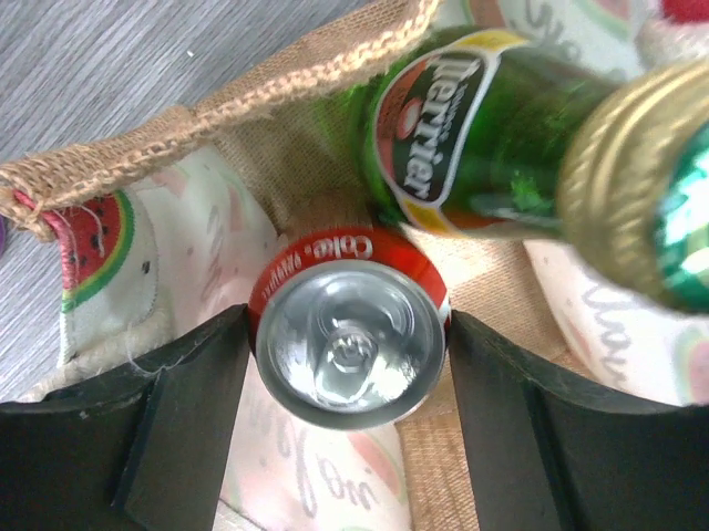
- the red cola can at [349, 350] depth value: 121 millimeters
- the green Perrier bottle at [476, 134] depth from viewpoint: 84 millimeters
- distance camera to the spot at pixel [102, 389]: 78 millimeters
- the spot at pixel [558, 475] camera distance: 71 millimeters
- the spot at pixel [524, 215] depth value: 77 millimeters
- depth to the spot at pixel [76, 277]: 77 millimeters
